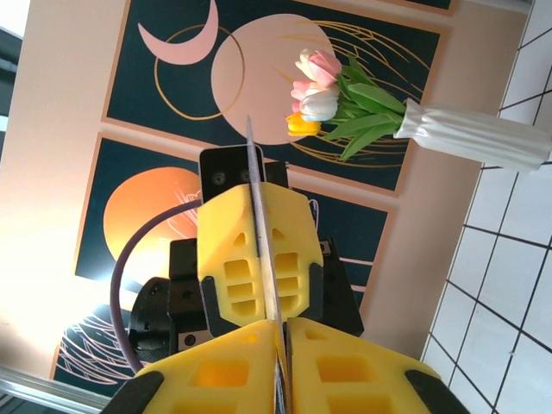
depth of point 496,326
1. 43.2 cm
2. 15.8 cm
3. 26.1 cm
1
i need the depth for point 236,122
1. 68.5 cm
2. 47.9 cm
1
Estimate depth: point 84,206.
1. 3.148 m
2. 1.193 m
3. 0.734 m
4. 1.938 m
3
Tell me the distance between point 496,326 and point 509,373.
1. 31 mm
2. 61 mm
2
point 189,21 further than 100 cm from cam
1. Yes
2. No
2
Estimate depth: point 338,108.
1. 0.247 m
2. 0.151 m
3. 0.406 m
3
